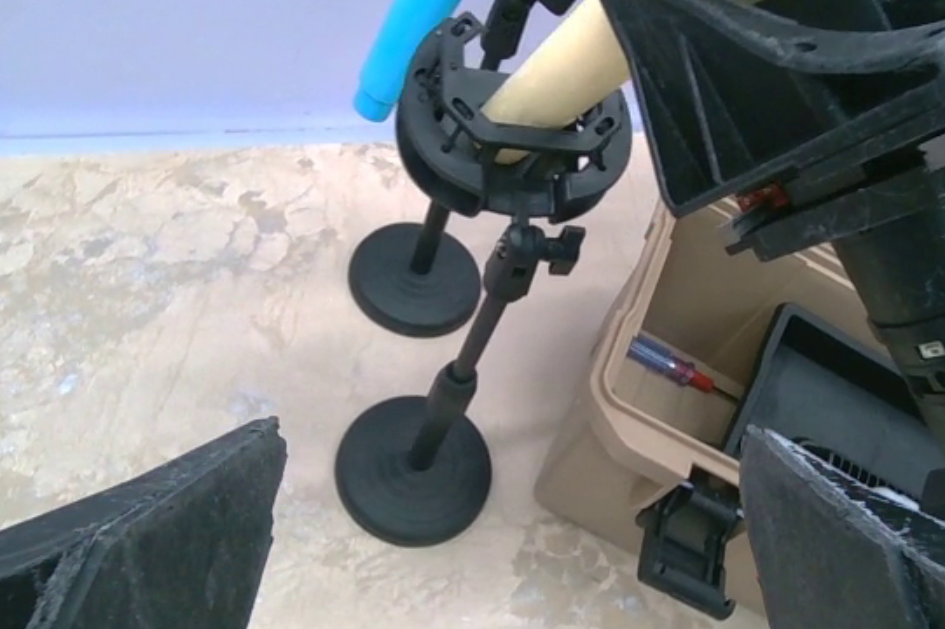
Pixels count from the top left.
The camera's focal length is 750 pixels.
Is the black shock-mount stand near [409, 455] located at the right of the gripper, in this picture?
no
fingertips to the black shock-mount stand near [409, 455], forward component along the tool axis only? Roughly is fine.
8 inches from the fingertips.
